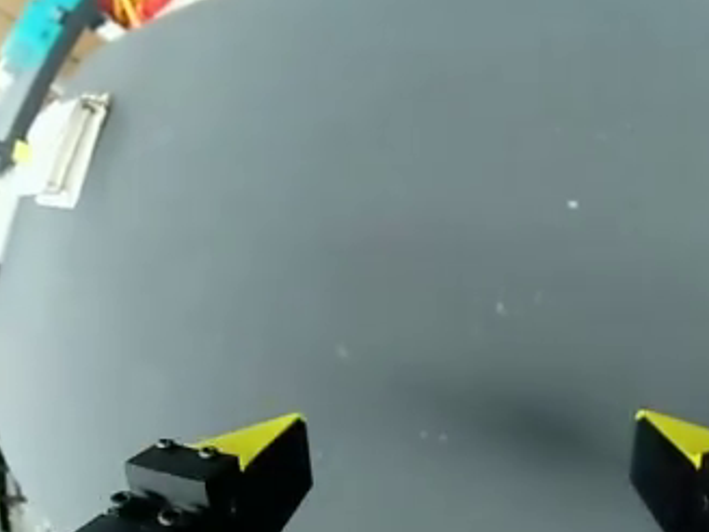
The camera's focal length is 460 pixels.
- Let me know the depth of the point at (245,208).
- 31.2 cm
- Taking depth into account, what's the distance between the point at (256,169) and the point at (424,496)?
- 23.5 cm
- At what distance from the camera does the point at (228,70) appear?
- 38.5 cm
- How far are the point at (528,35) and the point at (498,258) from each other?
- 13.8 cm
